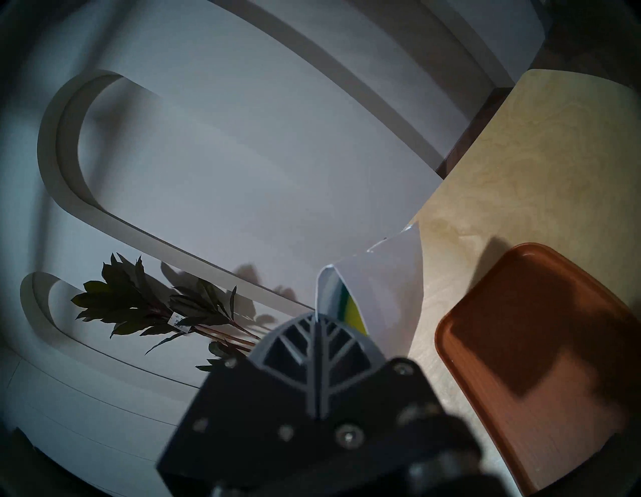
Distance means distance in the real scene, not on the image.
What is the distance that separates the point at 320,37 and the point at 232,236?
1.255 meters

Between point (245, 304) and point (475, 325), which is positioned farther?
point (245, 304)

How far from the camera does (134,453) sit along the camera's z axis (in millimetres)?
2170

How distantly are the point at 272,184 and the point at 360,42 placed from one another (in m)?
0.941

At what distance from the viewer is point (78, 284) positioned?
1.289 meters

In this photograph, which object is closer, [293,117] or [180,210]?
[293,117]

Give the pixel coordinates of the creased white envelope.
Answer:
[388,287]

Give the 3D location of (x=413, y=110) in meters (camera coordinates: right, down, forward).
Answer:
(0.589, -0.840, 1.402)

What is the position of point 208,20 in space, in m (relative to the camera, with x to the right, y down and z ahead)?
(-0.492, -1.029, 0.892)

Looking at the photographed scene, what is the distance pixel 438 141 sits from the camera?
150.8cm

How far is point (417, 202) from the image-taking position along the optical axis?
148.2 centimetres

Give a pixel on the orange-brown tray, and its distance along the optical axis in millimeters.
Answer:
[537, 347], 196 millimeters

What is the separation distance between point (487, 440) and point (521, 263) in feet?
0.626

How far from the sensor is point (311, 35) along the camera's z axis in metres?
1.147

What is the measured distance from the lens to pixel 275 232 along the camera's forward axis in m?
1.587

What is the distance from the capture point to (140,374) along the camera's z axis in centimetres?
185.2

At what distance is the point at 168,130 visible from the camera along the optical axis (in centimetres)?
121.8

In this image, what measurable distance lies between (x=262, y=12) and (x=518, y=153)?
1442mm

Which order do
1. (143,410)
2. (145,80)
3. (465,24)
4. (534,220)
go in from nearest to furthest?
(534,220) → (145,80) → (465,24) → (143,410)
